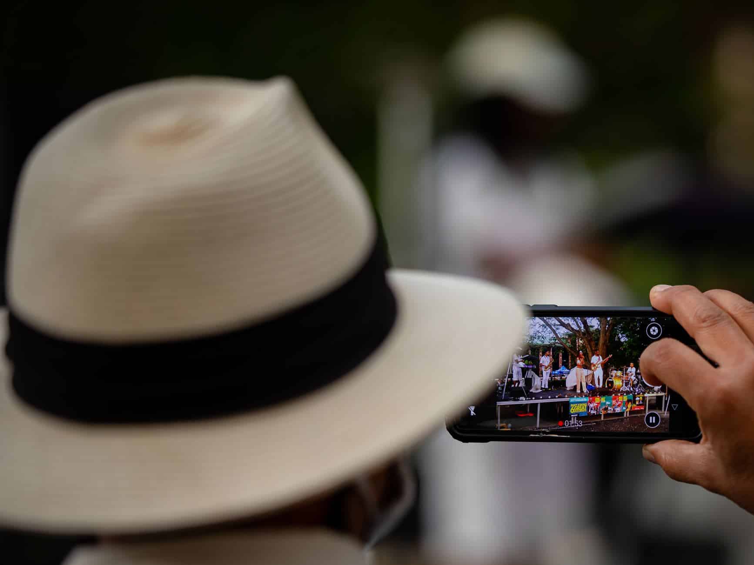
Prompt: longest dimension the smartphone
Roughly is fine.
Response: 15 centimeters

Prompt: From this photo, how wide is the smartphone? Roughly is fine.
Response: 8 centimeters

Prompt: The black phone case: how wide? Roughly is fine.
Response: 9 centimeters

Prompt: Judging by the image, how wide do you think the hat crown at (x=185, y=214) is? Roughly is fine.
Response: 18 centimeters

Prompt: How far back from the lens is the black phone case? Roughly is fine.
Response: 86 centimeters

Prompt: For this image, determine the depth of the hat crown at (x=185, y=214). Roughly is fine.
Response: 76 centimeters

